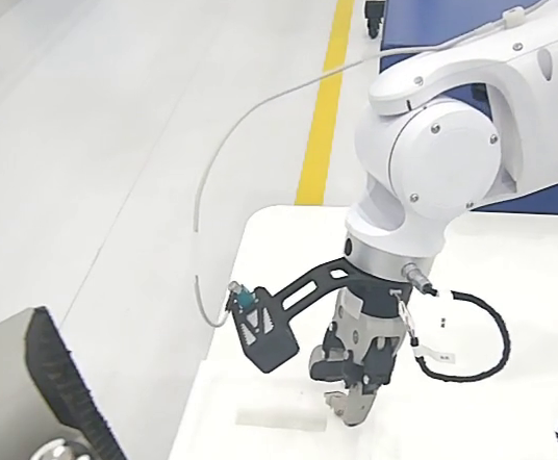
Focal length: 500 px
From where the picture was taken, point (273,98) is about 2.33 m away.
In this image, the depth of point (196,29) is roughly 2.94 m.
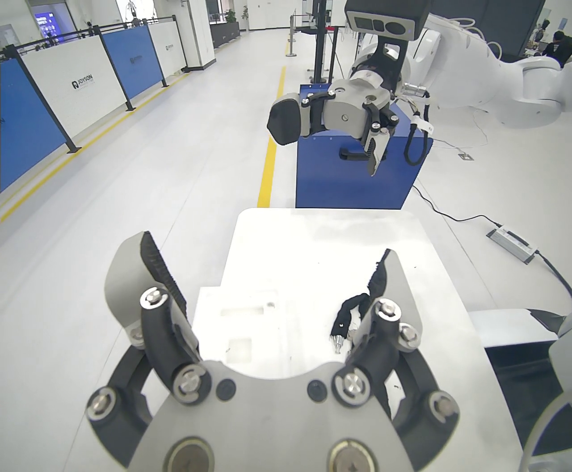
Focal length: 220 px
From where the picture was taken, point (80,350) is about 1.03 m away.
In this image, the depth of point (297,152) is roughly 0.69 m.
